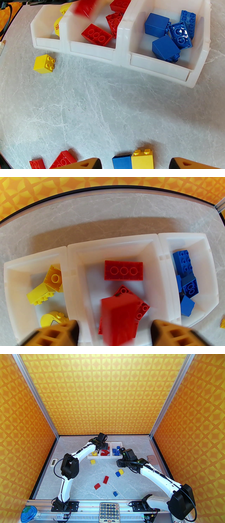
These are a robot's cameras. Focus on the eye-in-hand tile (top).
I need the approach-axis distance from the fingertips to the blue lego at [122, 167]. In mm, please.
Approx. 67 mm
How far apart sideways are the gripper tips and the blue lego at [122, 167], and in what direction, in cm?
2 cm left
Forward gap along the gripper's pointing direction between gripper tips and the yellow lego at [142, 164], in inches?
Approx. 2 in
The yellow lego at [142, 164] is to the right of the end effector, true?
Yep
